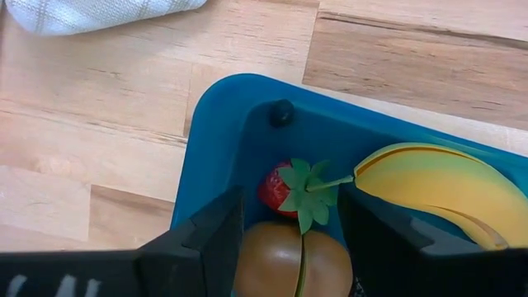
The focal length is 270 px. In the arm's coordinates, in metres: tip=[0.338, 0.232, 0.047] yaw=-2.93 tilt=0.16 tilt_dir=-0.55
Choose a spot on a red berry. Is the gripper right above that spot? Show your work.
Red berry: pixel (279, 189)
Going straight down, the gripper lands at: (296, 169)
Gap right in the image ≈ -0.009 m
Gap up in the image ≈ -0.009 m
Image right, in the arm's axes = (cos(yaw), sin(yaw)) = (cos(-2.93), sin(-2.93)) = (-0.978, -0.210)
Image up, in the arm's axes = (-sin(yaw), cos(yaw)) = (0.210, -0.978)
Move = gap right × image right + gap up × image up = -0.009 × (-0.978, -0.210) + (-0.009) × (0.210, -0.978) = (0.007, 0.011) m
Goal = tip + move = (0.338, 0.232) + (0.007, 0.011) = (0.345, 0.243) m
Distance to move = √(0.007² + 0.011²) = 0.013 m
Lined up (within 0.02 m)? 0.013 < 0.02, so yes
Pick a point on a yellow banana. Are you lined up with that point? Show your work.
Yellow banana: pixel (429, 189)
Going straight down, the gripper lands at: (296, 169)
Gap right in the image ≈ 0.062 m
Gap up in the image ≈ -0.005 m
Image right, in the arm's axes = (cos(yaw), sin(yaw)) = (cos(-2.93), sin(-2.93)) = (-0.978, -0.210)
Image up, in the arm's axes = (-sin(yaw), cos(yaw)) = (0.210, -0.978)
Move = gap right × image right + gap up × image up = 0.062 × (-0.978, -0.210) + (-0.005) × (0.210, -0.978) = (-0.062, -0.008) m
Goal = tip + move = (0.338, 0.232) + (-0.062, -0.008) = (0.276, 0.224) m
Distance to move = √((-0.062)² + (-0.008)²) = 0.063 m
Lined up (within 0.02 m)? 0.063 ≥ 0.02, so no
